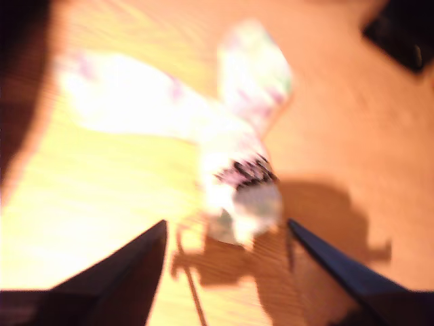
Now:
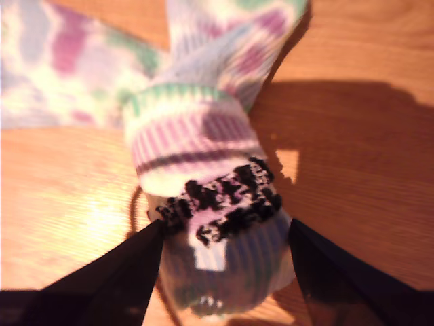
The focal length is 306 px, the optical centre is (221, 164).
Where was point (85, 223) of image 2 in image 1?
[151, 190]
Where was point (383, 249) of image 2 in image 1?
[323, 217]
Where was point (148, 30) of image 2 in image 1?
[195, 87]
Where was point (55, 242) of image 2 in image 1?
[133, 201]
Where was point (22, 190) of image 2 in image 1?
[115, 169]
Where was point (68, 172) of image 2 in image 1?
[144, 160]
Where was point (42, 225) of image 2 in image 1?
[125, 190]
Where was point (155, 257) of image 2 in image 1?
on the gripper
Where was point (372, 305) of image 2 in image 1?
on the gripper
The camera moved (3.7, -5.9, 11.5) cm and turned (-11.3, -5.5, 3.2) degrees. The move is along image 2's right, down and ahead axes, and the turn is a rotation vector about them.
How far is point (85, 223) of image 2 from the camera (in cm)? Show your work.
Match in image 1: (151, 190)
Lens distortion: small
Corrected for the turn = (151, 190) rotated by (11.3, 5.5, -3.2) degrees = (181, 133)
Shift in x = 181 - 85 = 96 px
Pixels from centre = 181 - 221 = -40 px
Depth = (focal length * move right - pixels from centre * move ahead) / shift = (306 * 3.7 - (-40) * 11.5) / 96 = (1132.2 - (-460)) / 96 = 1592.2 / 96 = 16.6 cm
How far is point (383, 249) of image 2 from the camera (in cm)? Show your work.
Match in image 1: (323, 217)
Lens distortion: small
Corrected for the turn = (323, 217) rotated by (11.3, 5.5, -3.2) degrees = (357, 150)
Shift in y = 150 - 249 = -99 px
Pixels from centre = 150 - 164 = -14 px
Depth = (focal length * move down - pixels from centre * move ahead) / shift = (306 * (-5.9) - (-14) * 11.5) / (-99) = (-1805.4 - (-161)) / (-99) = -1644.4 / (-99) = 16.6 cm
